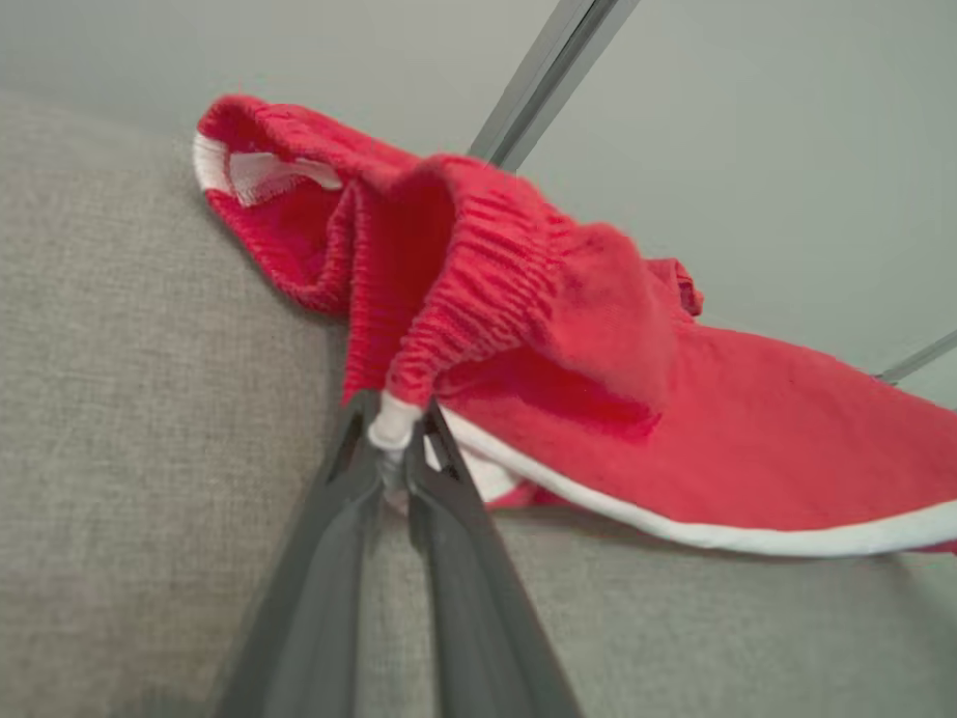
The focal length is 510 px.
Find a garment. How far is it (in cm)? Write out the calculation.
Location: (697, 429)
Edge pixels: (198, 178), (900, 549)
Apparent size = √((900 - 198)² + (549 - 178)²) = 794 px
True size ≈ 29.2 cm
Distance = focal length · true size / apparent size = 510 · 29.2 / 794 = 18.8 cm
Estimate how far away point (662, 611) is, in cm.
15.2
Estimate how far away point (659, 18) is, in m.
0.445
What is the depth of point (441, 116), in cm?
48.5
